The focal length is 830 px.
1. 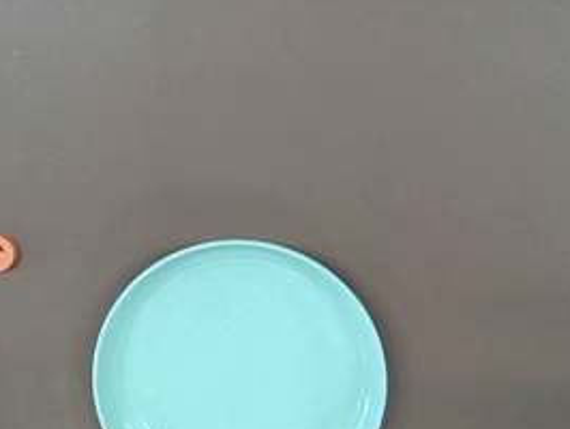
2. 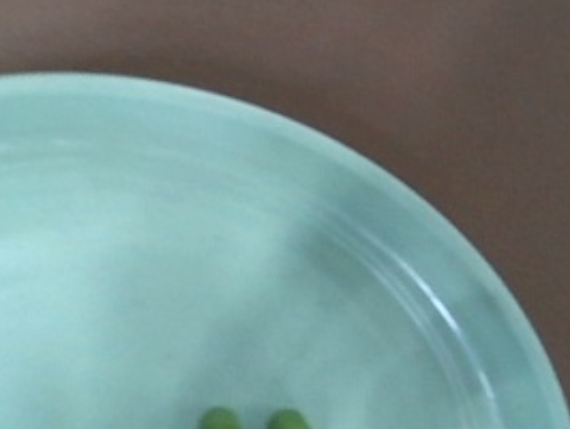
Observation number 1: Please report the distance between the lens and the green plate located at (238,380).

About 0.574 meters.

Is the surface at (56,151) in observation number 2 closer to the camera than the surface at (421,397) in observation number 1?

Yep.

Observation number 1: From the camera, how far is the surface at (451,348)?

About 0.569 meters.

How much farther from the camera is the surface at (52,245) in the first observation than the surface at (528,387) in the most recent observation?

0.406 meters.

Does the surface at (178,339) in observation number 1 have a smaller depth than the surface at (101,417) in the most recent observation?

Nope.

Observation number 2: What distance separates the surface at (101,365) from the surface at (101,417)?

About 0.011 meters.

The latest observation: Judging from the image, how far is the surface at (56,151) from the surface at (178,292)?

About 0.038 meters.

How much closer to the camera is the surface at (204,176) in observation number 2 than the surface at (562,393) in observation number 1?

0.417 meters.

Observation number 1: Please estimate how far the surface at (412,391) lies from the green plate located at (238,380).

About 0.121 meters.

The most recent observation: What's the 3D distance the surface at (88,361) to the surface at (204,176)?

About 0.046 meters.

